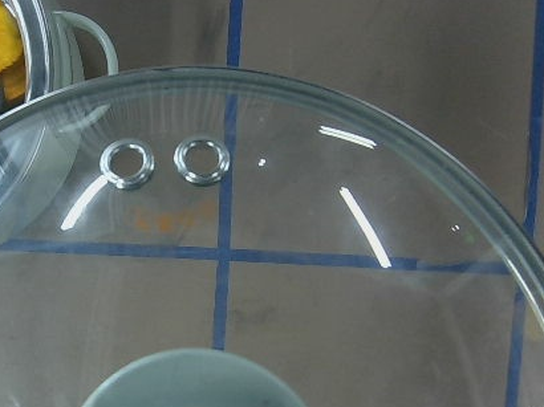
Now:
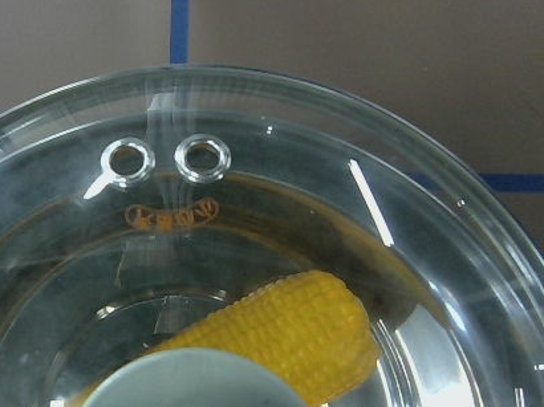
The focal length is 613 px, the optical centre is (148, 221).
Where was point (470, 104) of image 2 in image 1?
out of view
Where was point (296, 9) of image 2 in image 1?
out of view
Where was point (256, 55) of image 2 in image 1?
out of view
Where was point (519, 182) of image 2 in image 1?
out of view
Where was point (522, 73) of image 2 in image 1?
out of view
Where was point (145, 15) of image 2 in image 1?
out of view
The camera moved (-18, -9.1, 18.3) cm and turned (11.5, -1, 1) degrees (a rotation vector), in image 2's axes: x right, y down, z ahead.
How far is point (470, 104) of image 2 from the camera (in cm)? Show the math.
In image 1: out of view, so can't triangulate
Depth ≈ 33.4 cm
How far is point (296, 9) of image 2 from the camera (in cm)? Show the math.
In image 1: out of view, so can't triangulate
Depth ≈ 34.8 cm
